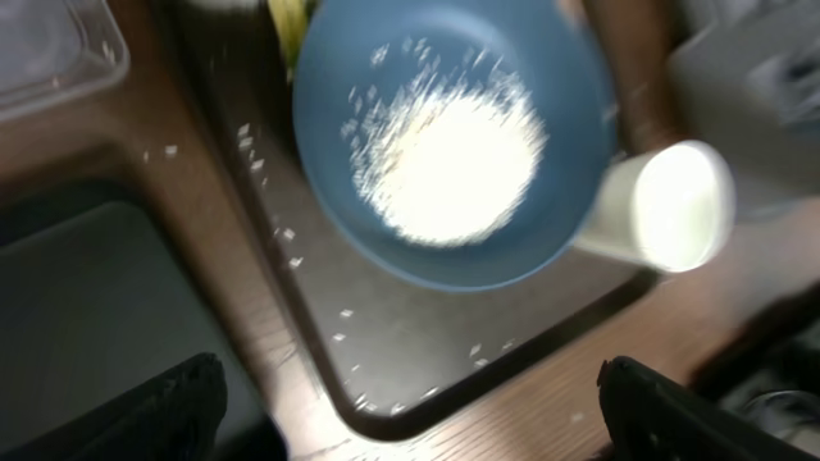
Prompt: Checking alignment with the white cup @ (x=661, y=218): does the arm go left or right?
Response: Right

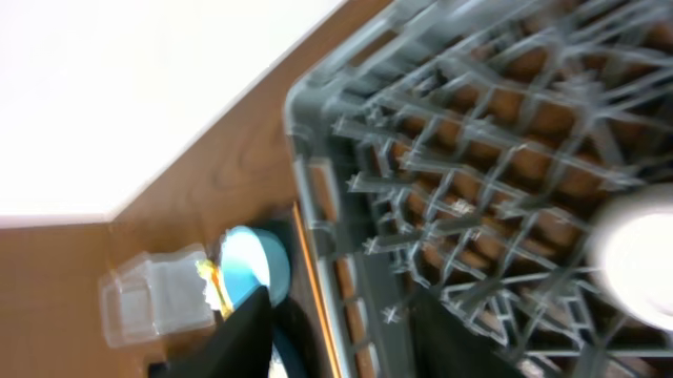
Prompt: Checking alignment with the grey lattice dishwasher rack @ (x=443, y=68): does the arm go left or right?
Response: Right

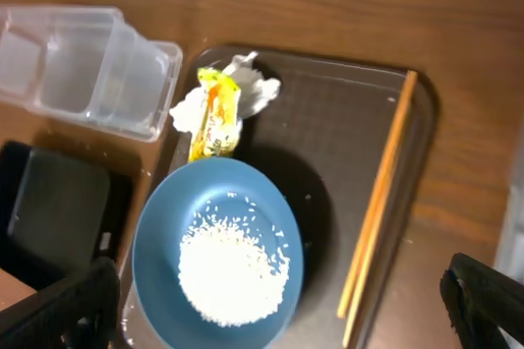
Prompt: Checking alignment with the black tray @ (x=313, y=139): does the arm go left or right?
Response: Right

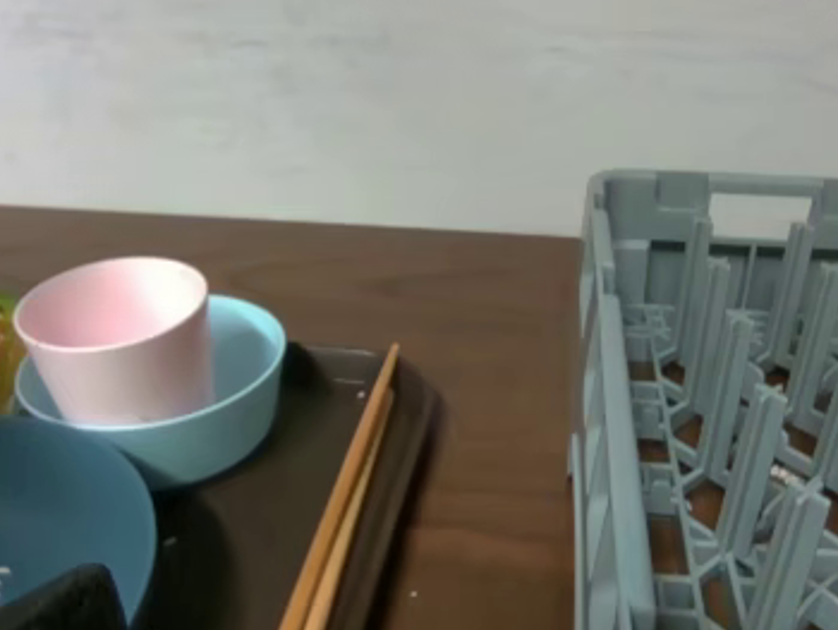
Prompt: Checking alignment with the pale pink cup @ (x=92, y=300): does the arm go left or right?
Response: Left

